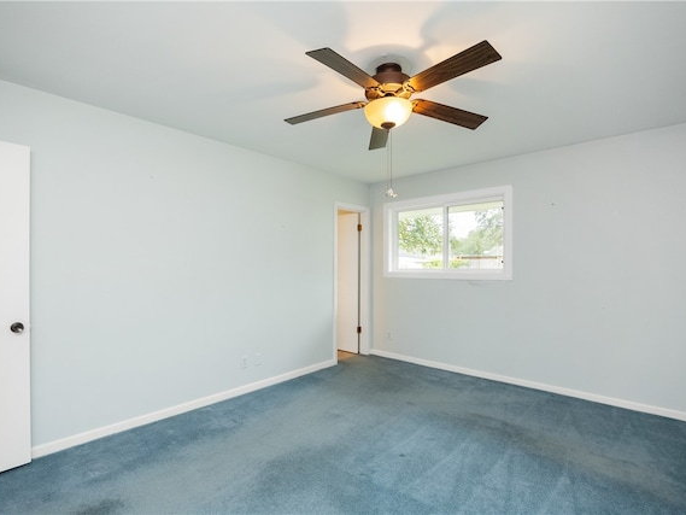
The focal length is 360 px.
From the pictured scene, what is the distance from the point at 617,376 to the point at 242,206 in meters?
3.93

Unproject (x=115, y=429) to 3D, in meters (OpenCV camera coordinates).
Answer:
(-1.77, 1.33, 2.71)

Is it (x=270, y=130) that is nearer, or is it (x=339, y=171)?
(x=270, y=130)

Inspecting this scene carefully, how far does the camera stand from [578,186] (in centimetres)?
361

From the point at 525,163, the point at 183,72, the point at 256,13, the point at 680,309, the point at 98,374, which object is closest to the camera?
the point at 256,13

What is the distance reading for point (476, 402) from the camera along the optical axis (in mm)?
3468

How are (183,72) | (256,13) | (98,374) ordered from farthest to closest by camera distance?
(98,374) > (183,72) > (256,13)

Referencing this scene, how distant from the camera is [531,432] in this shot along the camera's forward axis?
9.38 ft

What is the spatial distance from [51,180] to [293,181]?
2281 millimetres

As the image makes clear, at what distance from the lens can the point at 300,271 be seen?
4.27 meters

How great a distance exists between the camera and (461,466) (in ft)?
7.76

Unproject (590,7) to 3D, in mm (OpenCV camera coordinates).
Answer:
(1151, -1167, 1711)

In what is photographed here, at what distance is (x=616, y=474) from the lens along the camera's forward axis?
7.57 ft

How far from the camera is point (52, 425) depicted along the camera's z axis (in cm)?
243

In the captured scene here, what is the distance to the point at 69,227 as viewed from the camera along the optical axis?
2531mm

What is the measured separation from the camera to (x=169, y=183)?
10.1 ft

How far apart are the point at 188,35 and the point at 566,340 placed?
407 centimetres

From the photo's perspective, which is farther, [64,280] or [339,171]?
[339,171]

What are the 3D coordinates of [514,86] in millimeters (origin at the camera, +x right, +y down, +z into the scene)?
(1140, -1146, 2430)

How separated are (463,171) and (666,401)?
9.47 feet

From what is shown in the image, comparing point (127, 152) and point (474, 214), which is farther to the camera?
point (474, 214)

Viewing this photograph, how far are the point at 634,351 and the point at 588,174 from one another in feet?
5.54

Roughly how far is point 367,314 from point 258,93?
3.48m
